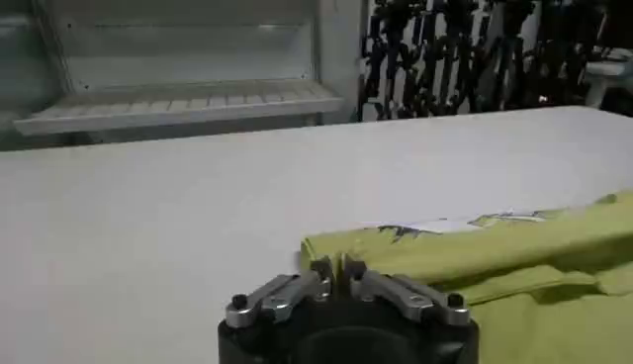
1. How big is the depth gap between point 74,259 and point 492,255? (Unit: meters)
0.050
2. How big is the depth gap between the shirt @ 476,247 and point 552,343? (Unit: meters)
0.046
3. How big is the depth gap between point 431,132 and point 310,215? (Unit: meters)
0.230
